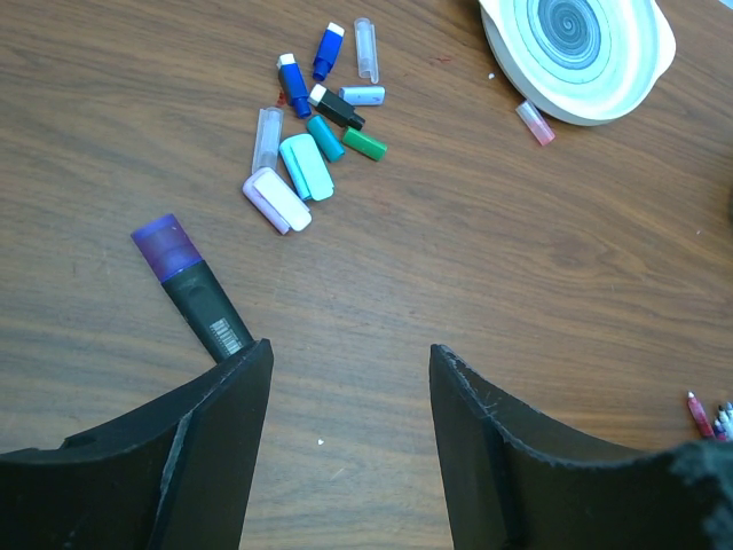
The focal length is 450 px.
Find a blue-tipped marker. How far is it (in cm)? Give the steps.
Position in the image: (326, 54)
Endpoints: (317, 80), (337, 26)
Span in the image = sqrt((337 - 317)^2 + (80 - 26)^2) = 58 px
Physical span: about 4.1 cm
Depth = focal length * physical span / span in the image = 450 * 4.1 / 58 = 31.8 cm
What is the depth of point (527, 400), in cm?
34.8
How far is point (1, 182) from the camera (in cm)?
23.7
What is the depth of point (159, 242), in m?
0.25
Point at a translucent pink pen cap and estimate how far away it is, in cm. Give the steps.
Position in the image: (528, 111)
Endpoints: (522, 104), (549, 141)
Span in the image = sqrt((549 - 522)^2 + (141 - 104)^2) = 46 px
Physical span: about 3.8 cm
Depth = focal length * physical span / span in the image = 450 * 3.8 / 46 = 37.2 cm
